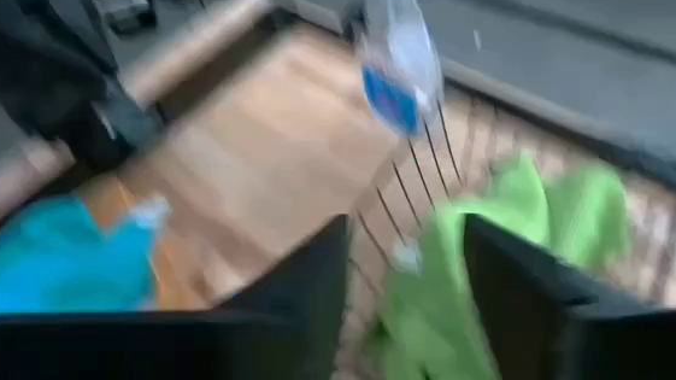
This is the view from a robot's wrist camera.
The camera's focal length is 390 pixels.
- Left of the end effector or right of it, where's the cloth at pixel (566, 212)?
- right
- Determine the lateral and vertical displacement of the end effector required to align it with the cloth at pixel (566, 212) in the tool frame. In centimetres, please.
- right by 14.1 cm and down by 8.8 cm
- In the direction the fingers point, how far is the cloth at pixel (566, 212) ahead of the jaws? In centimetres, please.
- ~17.8 cm
